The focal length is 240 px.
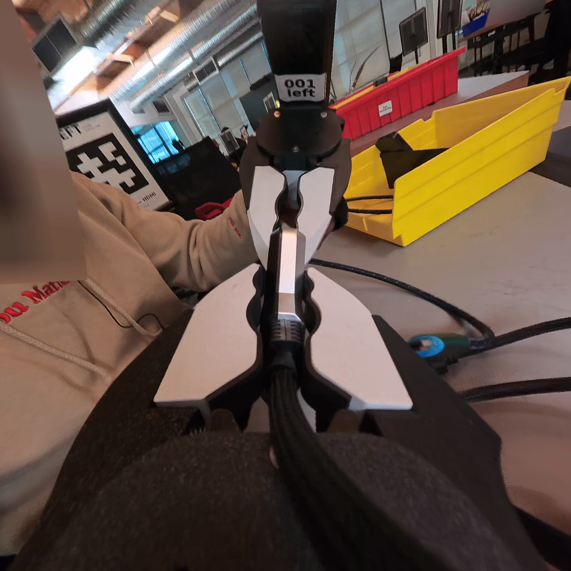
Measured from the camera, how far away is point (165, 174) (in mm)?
1097

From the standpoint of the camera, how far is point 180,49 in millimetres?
4402

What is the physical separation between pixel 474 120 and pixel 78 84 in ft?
17.347

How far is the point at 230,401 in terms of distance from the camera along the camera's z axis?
0.220 feet

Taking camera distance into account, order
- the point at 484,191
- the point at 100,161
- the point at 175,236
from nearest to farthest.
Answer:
1. the point at 484,191
2. the point at 175,236
3. the point at 100,161

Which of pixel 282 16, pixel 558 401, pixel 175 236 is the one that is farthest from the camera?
pixel 175 236

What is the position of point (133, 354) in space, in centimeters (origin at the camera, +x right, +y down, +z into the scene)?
(-21.4, 9.7, 33.8)

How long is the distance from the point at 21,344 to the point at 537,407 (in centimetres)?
44.7

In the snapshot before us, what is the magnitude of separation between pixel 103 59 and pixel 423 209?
4.863 metres

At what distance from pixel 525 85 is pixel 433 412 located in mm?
926

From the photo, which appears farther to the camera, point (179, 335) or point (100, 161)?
point (100, 161)

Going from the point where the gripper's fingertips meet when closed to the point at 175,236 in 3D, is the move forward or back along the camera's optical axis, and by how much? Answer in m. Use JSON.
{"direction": "forward", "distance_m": 0.287}

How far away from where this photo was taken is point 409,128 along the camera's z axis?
1.573 feet

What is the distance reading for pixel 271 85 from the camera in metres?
4.974

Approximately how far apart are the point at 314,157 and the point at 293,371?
0.178m

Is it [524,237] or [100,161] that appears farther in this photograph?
[100,161]

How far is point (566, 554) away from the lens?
0.112 m

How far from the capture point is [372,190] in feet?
1.641

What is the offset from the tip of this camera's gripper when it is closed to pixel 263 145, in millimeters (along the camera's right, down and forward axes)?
(-18, -109, 56)

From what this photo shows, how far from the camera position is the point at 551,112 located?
323 millimetres

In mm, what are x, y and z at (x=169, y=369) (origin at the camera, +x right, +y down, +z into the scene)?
(-34, 25, 70)

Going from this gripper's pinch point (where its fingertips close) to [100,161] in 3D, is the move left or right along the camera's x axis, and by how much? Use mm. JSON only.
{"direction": "left", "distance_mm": 515}

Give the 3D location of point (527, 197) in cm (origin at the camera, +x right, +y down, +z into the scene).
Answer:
(32.7, -11.9, 32.3)

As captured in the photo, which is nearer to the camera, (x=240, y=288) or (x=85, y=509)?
(x=85, y=509)

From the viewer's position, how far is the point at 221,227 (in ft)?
1.304

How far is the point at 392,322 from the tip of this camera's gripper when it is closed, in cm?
17.0

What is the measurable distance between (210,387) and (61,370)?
0.983ft
